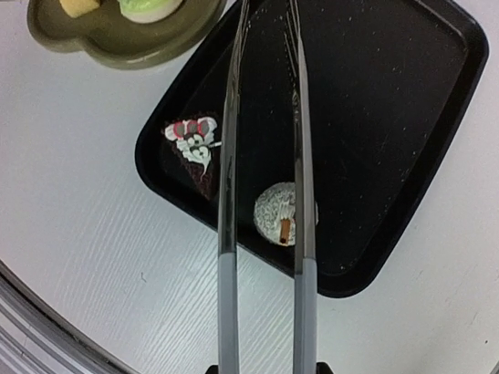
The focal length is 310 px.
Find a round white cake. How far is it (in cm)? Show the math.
Position in the image: (282, 212)
Opposite edges: (274, 184), (274, 244)
Size in the image = 244 − 184 = 60 px
Physical size ≈ 5.0 cm
Distance = focal length × physical size ÷ size in the image = 310 × 5.0 ÷ 60 = 25.8 cm
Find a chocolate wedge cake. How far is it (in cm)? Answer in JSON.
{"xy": [193, 150], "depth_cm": 23.6}
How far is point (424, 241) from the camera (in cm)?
28.8
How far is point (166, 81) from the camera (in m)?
0.266
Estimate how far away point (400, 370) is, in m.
0.299
